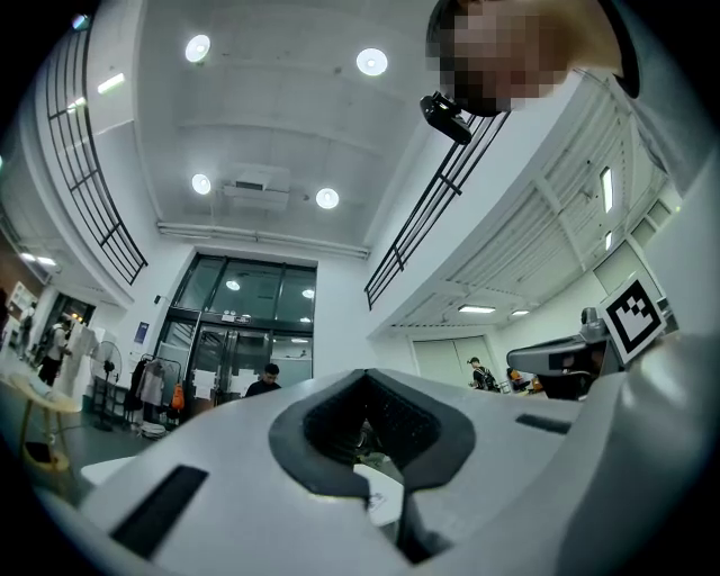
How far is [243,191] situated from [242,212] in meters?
0.657

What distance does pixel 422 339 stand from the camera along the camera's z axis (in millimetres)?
4156

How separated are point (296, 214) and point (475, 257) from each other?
3999mm

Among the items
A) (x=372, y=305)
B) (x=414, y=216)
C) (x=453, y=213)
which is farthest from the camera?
(x=372, y=305)

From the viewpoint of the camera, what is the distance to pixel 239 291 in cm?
340.6

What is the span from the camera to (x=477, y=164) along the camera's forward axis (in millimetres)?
1488

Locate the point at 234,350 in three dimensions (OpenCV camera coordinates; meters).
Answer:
(-2.502, 1.238, 2.755)

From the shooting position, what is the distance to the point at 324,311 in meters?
3.738

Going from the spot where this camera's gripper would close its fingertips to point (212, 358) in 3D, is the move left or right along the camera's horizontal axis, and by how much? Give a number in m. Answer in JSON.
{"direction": "left", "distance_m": 2.880}

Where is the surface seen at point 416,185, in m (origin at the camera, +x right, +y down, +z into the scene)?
(1.025, -1.944, 2.873)

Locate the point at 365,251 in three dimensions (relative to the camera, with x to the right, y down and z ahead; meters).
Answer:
(0.064, -1.004, 4.701)

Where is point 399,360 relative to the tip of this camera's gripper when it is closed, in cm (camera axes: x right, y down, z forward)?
(85.6, 165.7, 362.3)

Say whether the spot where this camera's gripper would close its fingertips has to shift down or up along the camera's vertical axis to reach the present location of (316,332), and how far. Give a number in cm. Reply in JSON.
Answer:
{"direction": "down", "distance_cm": 90.0}

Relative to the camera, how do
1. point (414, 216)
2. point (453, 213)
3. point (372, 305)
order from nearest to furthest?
point (453, 213)
point (414, 216)
point (372, 305)

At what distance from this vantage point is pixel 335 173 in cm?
334.7

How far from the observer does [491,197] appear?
1314 mm

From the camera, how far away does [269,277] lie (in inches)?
153.51

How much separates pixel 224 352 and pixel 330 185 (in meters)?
4.196

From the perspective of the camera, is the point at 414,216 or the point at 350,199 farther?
the point at 350,199

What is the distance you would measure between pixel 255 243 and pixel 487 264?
496.0 cm

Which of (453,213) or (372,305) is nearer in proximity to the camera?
(453,213)

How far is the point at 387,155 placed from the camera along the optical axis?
10.212 ft

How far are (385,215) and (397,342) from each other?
3.119 meters

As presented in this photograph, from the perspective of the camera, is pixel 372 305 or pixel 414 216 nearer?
pixel 414 216

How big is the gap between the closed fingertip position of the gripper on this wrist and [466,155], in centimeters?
266.1

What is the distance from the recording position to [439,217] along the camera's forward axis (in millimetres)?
2111

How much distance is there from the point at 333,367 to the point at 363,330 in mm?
1071
